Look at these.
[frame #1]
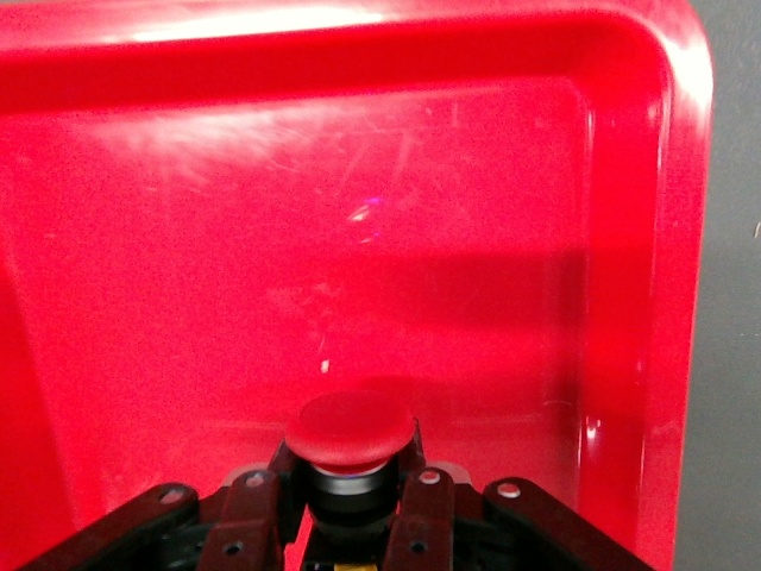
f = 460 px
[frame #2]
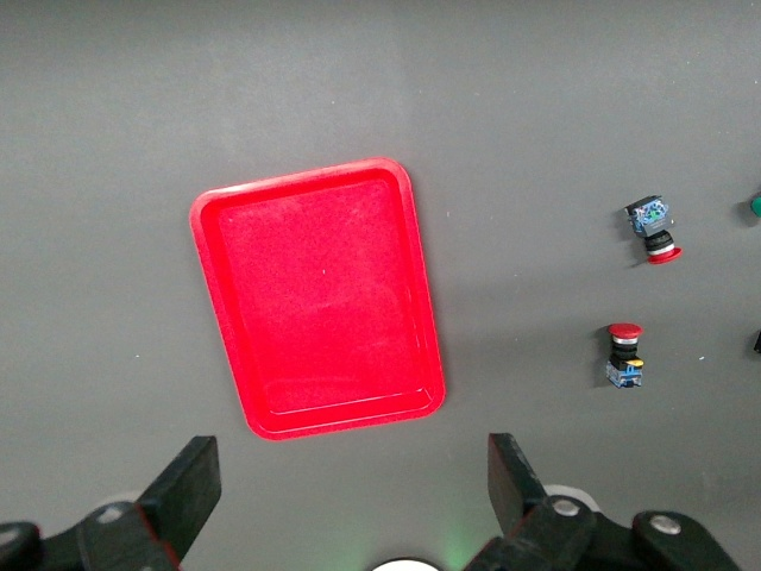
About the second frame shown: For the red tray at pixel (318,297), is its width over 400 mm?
nope
